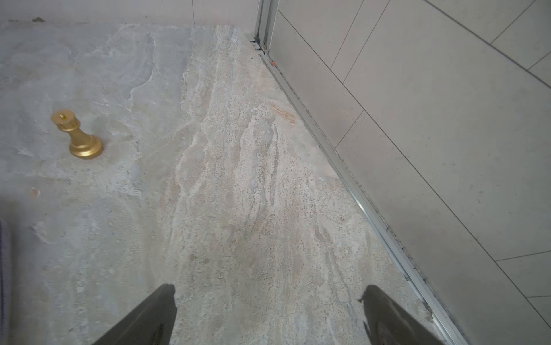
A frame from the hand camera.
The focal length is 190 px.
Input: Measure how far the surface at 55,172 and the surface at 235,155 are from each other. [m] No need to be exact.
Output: Estimated: 0.19 meters.
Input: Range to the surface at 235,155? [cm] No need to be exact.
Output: The surface at 235,155 sits about 26 centimeters away.
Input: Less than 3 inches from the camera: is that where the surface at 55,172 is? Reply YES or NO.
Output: NO
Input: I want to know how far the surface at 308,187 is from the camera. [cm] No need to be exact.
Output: Looks like 27 centimeters.
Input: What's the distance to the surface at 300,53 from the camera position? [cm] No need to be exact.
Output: The surface at 300,53 sits about 38 centimeters away.
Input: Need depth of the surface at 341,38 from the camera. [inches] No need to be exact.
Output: Maybe 12 inches.
